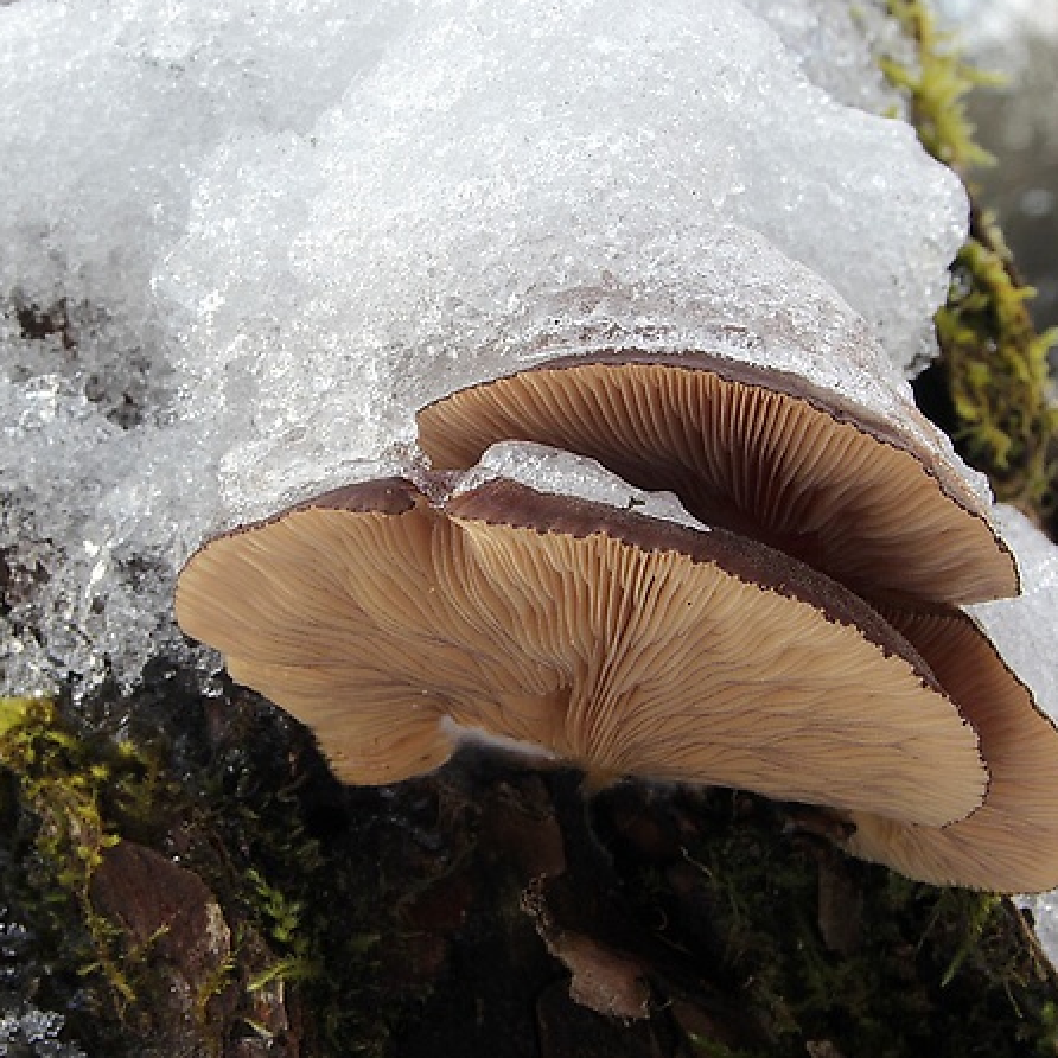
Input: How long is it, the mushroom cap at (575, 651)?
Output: 8.0 centimeters.
